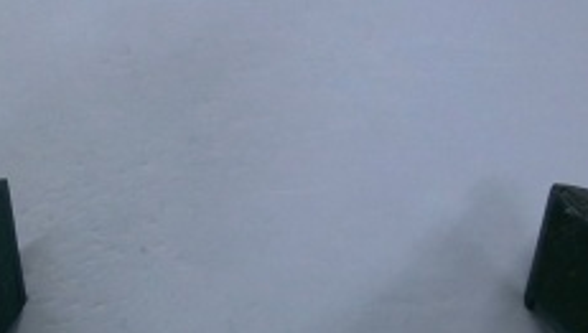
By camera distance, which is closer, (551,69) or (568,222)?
(568,222)

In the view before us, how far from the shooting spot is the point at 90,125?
0.360ft

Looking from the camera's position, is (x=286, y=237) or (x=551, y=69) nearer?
(x=286, y=237)

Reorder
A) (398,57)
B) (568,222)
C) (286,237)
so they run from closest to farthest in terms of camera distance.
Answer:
(568,222) < (286,237) < (398,57)

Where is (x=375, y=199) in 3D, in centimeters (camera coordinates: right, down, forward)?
(1.5, 0.7, 10.9)

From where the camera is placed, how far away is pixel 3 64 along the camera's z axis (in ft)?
0.377

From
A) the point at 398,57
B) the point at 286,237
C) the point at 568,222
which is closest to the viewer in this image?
the point at 568,222

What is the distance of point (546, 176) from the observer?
0.381ft

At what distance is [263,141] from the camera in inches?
4.43

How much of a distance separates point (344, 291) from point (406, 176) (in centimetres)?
2.7

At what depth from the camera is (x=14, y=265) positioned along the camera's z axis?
0.271ft

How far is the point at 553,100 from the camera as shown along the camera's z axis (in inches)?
4.98

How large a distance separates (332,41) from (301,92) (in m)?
0.016

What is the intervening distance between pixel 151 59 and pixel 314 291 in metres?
0.061

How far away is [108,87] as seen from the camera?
4.52 inches

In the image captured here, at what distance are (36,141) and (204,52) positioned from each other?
1.59 inches

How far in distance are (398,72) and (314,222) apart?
0.042 m

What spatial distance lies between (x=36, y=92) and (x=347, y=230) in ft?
0.228

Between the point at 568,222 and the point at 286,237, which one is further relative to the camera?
the point at 286,237

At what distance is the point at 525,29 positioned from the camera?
0.136 meters

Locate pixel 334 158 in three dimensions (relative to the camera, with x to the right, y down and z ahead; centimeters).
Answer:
(0.8, -0.1, 11.2)

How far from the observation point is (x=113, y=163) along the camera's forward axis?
0.106m

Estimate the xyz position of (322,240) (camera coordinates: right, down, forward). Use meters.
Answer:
(0.005, 0.014, 0.103)
